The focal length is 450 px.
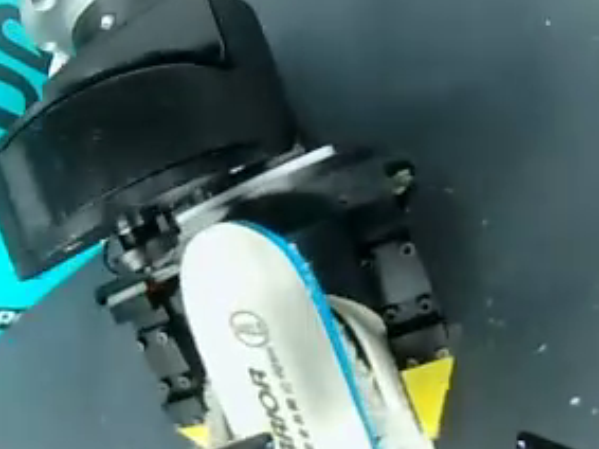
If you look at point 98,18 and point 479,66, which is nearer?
point 98,18

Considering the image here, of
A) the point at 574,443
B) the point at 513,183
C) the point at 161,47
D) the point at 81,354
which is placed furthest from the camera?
the point at 81,354

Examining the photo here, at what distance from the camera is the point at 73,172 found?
0.320 feet

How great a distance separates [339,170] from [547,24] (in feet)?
0.494

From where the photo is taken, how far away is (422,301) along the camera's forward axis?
0.142m

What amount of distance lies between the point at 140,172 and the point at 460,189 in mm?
135

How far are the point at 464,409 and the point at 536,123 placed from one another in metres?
0.129

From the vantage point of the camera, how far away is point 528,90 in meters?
0.182

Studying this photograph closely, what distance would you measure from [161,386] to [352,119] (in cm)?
15.2

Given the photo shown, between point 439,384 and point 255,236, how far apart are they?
81mm

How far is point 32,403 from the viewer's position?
30.1 centimetres

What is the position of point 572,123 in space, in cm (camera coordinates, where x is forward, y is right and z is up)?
(16.9, 11.8, 4.9)

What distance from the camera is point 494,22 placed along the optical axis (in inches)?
7.80

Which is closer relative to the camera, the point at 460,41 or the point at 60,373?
the point at 460,41

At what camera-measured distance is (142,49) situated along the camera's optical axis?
114 mm

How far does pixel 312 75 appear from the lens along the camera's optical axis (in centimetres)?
23.7

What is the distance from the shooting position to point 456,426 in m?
0.161

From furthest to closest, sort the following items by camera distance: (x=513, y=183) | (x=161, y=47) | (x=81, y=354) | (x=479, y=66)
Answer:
(x=81, y=354) → (x=479, y=66) → (x=513, y=183) → (x=161, y=47)

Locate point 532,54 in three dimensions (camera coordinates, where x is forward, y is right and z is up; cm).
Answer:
(18.5, 10.7, 8.7)

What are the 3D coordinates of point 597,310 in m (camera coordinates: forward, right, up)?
(0.146, 0.117, -0.032)

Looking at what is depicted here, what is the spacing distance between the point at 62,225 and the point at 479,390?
0.520ft

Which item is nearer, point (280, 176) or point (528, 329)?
point (280, 176)

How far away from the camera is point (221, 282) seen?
133mm
